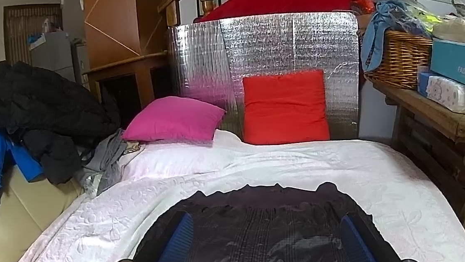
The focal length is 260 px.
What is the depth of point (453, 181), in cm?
79.7
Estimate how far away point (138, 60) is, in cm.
110.9
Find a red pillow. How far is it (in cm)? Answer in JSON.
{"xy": [285, 106], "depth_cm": 122.4}
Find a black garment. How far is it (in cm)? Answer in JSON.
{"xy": [51, 114], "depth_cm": 63.2}
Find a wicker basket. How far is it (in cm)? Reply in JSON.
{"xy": [408, 52], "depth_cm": 78.2}
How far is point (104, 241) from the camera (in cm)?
57.8
